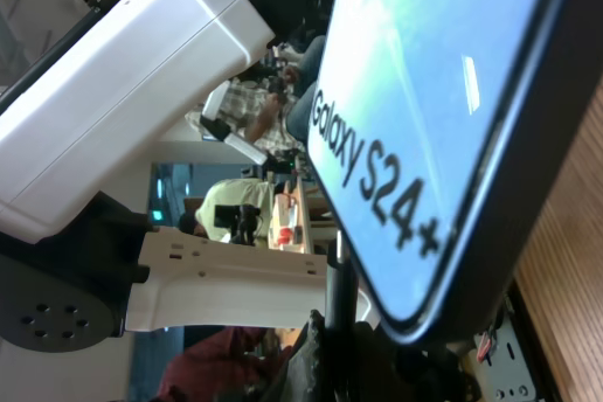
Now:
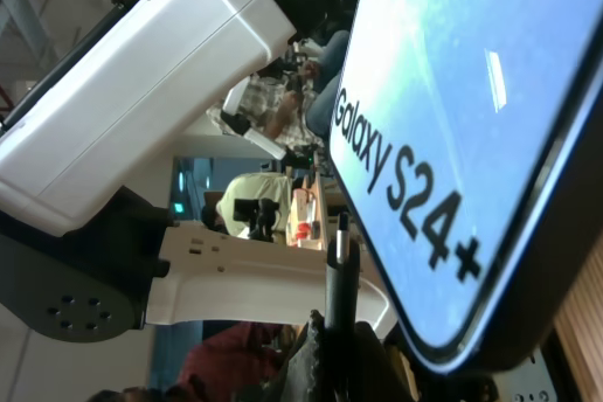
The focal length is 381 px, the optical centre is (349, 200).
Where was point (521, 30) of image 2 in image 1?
[468, 30]
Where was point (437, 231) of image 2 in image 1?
[403, 216]
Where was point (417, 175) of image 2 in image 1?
[386, 166]
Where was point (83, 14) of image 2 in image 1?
[55, 17]
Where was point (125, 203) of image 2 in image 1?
[103, 209]
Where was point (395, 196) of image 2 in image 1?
[367, 188]
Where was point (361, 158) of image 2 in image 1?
[337, 155]
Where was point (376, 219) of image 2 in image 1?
[351, 209]
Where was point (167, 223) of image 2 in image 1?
[147, 228]
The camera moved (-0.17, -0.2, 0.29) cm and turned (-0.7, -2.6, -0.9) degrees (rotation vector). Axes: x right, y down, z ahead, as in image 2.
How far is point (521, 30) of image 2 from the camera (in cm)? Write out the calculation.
In image 1: (468, 30)
Lens distortion: small
Corrected for the turn = (468, 30) rotated by (0.7, 2.6, 0.9) degrees = (491, 24)
Parallax in x = 491 - 521 = -30 px
Pixels from centre = 491 - 349 = 142 px
Depth = (focal length * move right - pixels from centre * move ahead) / parallax = (381 * (-0.17) - 142 * 0.29) / (-30) = (-64.77 - 41.18) / (-30) = -105.95 / (-30) = 3.5 cm
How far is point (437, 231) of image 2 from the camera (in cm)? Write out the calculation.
In image 1: (403, 216)
Lens distortion: small
Corrected for the turn = (403, 216) rotated by (0.7, 2.6, 0.9) degrees = (421, 212)
Parallax in y = 212 - 231 = -19 px
Pixels from centre = 212 - 200 = 12 px
Depth = (focal length * move down - pixels from centre * move ahead) / parallax = (381 * (-0.2) - 12 * 0.29) / (-19) = (-76.2 - 3.48) / (-19) = -79.68 / (-19) = 4.2 cm
